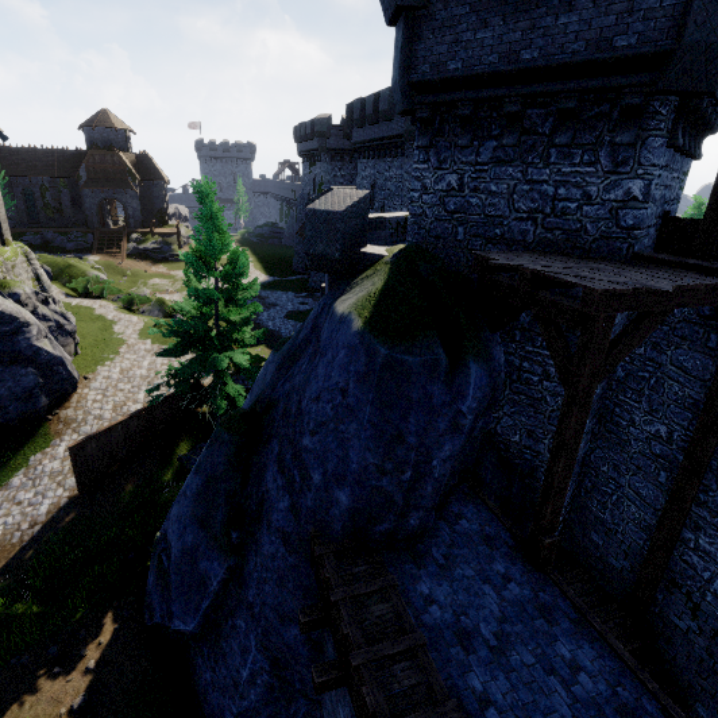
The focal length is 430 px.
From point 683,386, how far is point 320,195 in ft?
37.0

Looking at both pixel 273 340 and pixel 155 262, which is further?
pixel 155 262

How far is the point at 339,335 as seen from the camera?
29.8 ft

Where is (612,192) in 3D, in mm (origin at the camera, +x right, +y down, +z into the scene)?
(4569, -3036, 7909)

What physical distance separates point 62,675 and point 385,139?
3007cm

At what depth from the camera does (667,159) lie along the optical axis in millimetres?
7970

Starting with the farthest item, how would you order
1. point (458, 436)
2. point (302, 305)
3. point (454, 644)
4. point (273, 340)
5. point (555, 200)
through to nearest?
point (302, 305) → point (273, 340) → point (555, 200) → point (458, 436) → point (454, 644)

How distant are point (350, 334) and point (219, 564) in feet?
22.0

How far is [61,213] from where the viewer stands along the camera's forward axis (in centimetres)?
5227

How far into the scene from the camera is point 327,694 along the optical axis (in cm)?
863

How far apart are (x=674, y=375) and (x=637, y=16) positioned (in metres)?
6.30

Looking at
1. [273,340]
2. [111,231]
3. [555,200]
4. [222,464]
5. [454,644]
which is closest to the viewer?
[454,644]

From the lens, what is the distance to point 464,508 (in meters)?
9.26

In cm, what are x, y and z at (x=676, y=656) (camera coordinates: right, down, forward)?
(651, 609, 944)

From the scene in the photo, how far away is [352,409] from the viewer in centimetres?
832

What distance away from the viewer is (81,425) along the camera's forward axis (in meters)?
18.2

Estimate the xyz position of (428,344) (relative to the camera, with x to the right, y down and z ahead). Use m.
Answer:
(1.26, -0.28, 7.99)

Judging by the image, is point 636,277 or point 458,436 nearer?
point 636,277

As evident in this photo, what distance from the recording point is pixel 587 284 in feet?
20.1

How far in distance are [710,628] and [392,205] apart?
26168mm

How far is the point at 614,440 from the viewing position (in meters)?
10.2

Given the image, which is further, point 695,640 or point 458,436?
point 695,640

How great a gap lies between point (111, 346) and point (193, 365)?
33.7 ft
